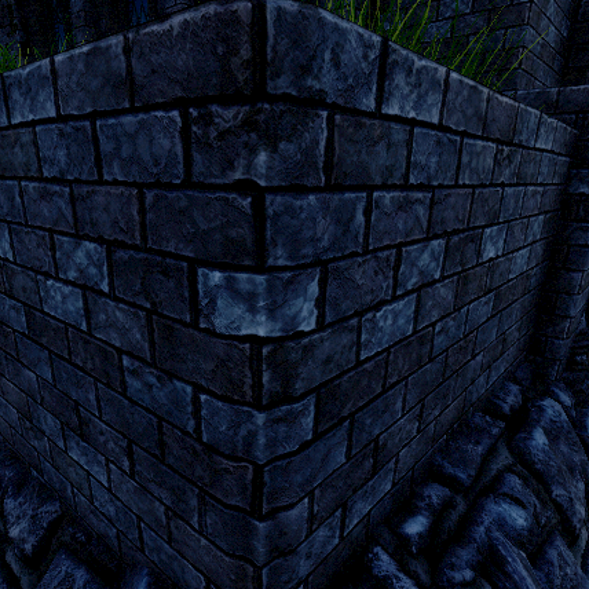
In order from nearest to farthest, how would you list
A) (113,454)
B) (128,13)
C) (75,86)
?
1. (75,86)
2. (113,454)
3. (128,13)

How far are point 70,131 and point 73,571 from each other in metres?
2.04

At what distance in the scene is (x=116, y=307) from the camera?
149cm

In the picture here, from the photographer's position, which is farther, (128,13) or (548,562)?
(128,13)

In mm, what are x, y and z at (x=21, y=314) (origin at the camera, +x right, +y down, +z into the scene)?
(-1343, 103, 2104)

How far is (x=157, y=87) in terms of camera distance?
1.13 meters

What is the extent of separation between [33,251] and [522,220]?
103 inches

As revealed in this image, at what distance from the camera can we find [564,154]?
10.6 feet

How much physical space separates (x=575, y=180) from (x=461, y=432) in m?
2.16

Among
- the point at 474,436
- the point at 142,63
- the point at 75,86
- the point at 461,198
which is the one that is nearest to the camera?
the point at 142,63

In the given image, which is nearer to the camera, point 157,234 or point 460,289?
point 157,234

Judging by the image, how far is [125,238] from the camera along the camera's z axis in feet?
4.47

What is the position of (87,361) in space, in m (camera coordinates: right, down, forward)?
(-0.84, 0.27, 1.73)

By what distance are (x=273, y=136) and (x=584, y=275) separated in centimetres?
346

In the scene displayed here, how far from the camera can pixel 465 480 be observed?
2.27 metres

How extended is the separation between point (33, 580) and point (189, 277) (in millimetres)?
2359

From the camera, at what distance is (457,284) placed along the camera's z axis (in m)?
2.08

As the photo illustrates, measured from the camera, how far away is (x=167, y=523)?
1.57 meters

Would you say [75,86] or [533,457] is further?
[533,457]

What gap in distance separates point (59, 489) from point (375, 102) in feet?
8.01

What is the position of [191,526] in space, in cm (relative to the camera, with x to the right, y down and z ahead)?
(-36, 81, 145)

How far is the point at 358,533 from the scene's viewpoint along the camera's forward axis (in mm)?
1769

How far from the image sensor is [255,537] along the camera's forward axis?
1280 millimetres
